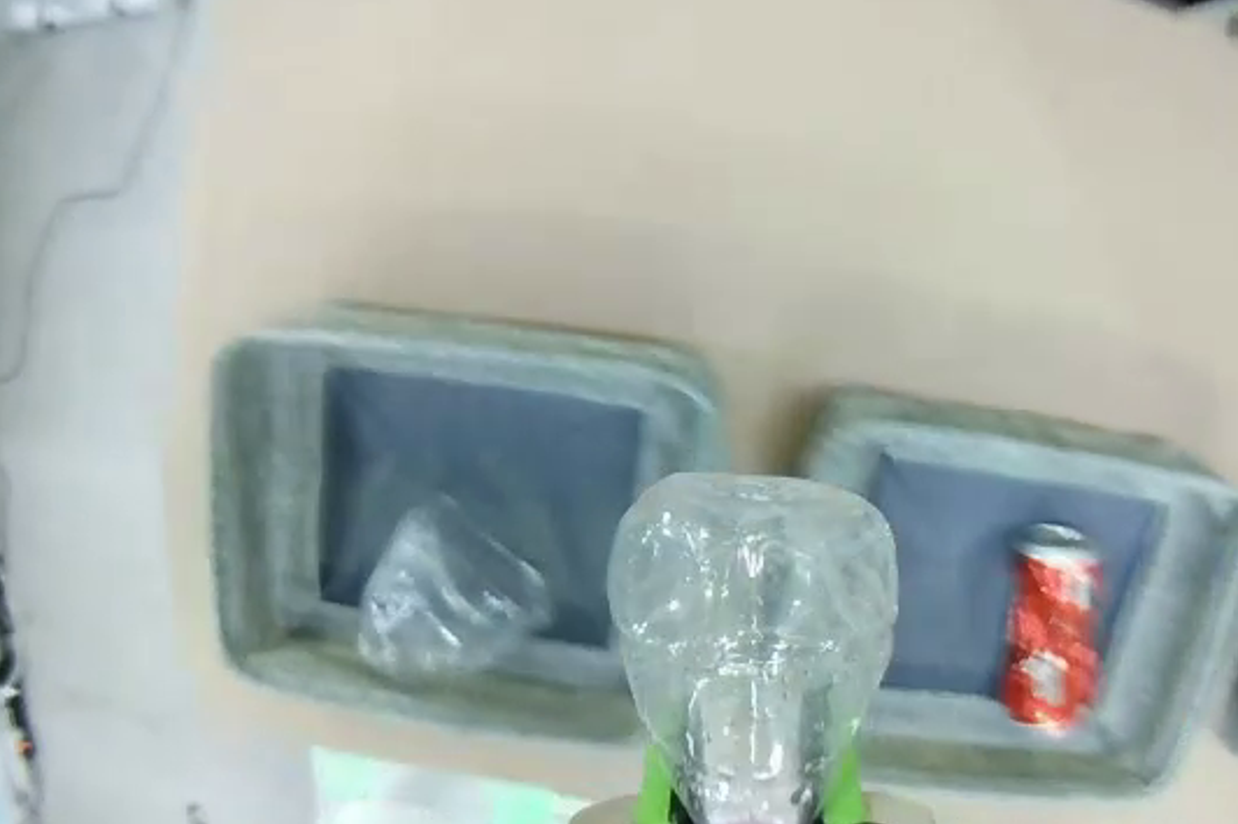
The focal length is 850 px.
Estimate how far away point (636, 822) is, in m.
0.120
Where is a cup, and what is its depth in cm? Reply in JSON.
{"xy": [452, 594], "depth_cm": 48.3}
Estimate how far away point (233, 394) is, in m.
0.432
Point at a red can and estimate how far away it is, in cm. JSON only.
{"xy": [1050, 629], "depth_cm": 48.6}
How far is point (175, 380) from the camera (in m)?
0.496
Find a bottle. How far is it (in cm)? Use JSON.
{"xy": [752, 624], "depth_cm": 11.5}
